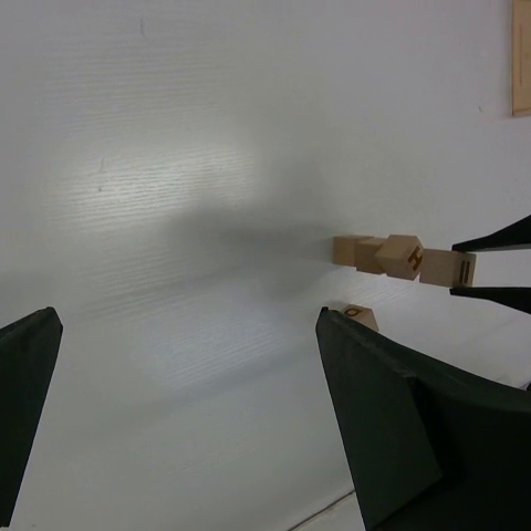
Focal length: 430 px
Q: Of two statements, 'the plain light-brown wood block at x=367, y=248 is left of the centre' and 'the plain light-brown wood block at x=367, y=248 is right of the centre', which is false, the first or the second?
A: the first
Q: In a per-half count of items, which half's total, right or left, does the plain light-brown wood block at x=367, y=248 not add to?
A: left
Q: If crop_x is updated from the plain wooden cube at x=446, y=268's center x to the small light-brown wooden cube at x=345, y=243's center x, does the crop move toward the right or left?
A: left
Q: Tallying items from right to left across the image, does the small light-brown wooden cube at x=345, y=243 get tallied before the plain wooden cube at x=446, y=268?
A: no
